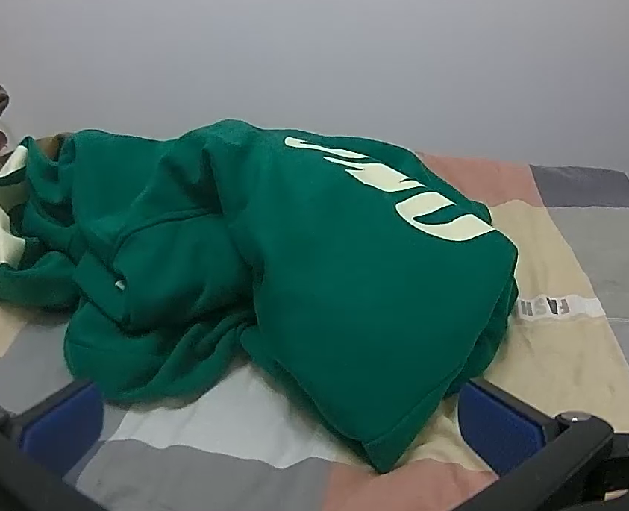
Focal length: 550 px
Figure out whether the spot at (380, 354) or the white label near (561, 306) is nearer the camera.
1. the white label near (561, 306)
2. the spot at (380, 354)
2
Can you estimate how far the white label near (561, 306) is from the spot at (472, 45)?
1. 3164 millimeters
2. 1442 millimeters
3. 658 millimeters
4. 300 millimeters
2
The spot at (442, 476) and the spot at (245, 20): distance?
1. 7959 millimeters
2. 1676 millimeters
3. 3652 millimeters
2
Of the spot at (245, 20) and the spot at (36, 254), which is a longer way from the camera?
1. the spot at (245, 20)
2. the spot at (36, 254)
1
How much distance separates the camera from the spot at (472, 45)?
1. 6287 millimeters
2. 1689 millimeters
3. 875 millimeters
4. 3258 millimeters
2
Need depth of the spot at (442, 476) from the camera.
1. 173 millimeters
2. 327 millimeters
2
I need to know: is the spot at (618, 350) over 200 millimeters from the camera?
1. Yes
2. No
1
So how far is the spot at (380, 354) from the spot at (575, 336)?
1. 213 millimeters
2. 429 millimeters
1
